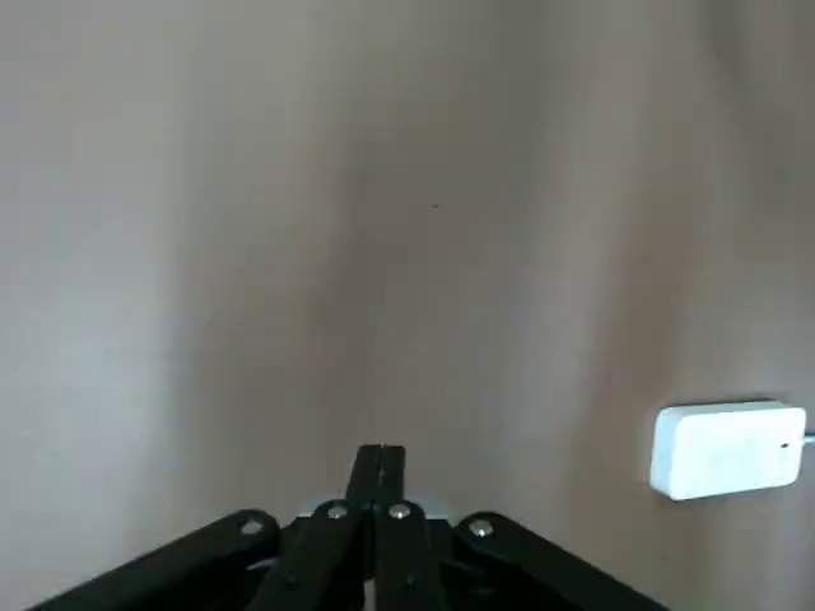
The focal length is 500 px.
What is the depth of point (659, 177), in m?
0.467
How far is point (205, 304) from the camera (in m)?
0.346
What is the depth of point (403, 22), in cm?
36.8
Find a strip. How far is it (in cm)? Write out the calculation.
Pixel: (727, 448)
Endpoints: (727, 402), (734, 493)
Span in the image = √((734 - 727)² + (493 - 402)²) = 91 px
True span ≈ 9.5 cm
Distance from the camera = focal length × true span / span in the image = 500 × 9.5 / 91 = 52.2 cm
